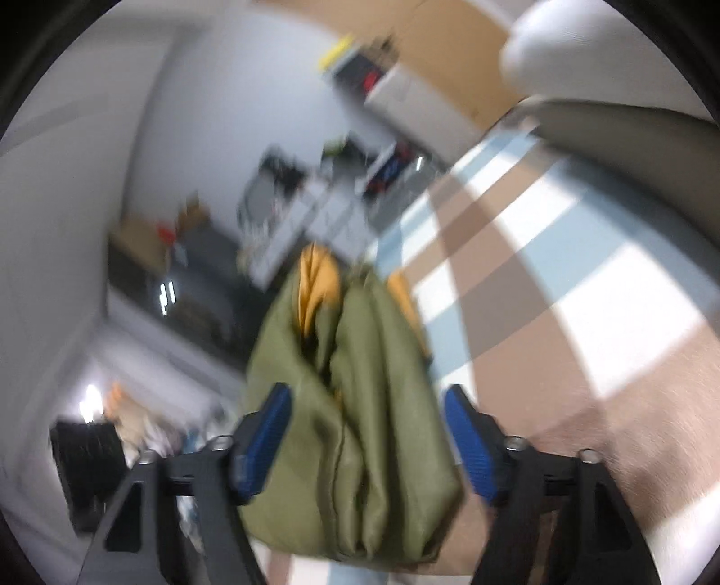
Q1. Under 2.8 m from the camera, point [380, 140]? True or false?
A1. True.

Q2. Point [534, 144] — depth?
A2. 0.23 m.

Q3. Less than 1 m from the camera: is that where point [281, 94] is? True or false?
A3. False.

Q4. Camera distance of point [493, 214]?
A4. 0.23 m.

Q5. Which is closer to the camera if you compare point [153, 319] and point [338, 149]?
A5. Point [338, 149].

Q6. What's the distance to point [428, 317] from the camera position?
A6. 0.23 m.

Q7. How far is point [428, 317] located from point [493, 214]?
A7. 0.12 m.

